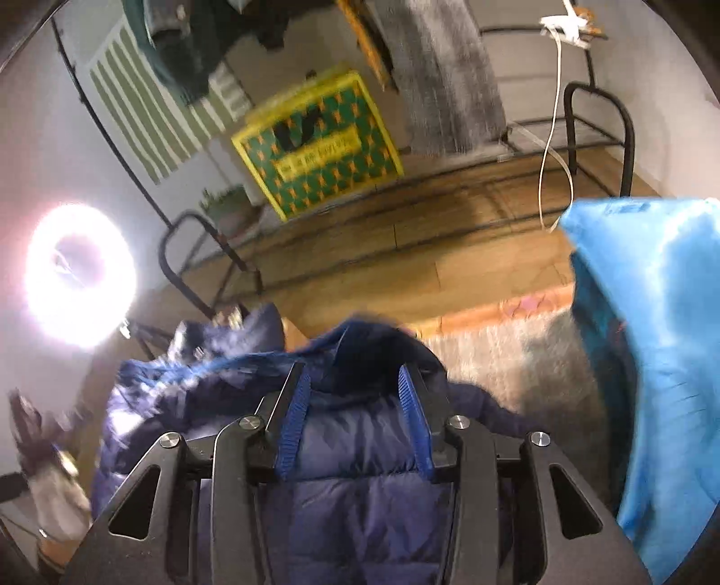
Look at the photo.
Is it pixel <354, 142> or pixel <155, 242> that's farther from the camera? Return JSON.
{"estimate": "pixel <155, 242>"}

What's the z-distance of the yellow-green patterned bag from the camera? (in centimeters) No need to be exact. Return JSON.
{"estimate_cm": 53}

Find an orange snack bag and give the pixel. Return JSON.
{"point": null}

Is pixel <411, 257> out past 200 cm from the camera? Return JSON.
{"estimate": false}

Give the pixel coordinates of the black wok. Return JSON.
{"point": null}

